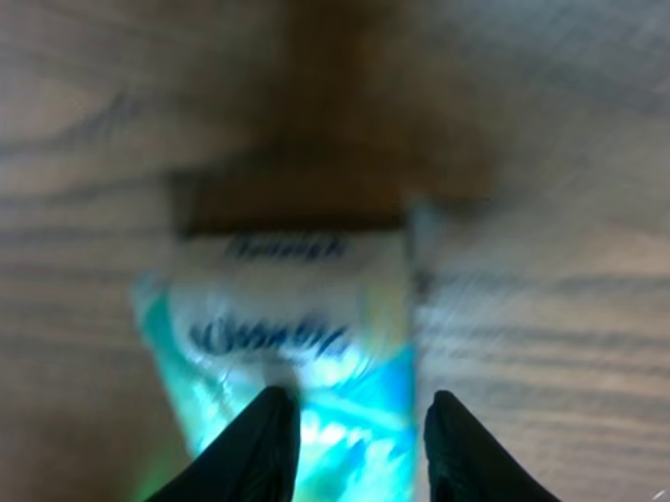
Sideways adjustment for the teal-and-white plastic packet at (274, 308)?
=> 1.5 cm to the left, more or less.
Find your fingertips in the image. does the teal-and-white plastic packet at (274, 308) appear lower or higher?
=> In the image, the teal-and-white plastic packet at (274, 308) appears higher than the fingertips.
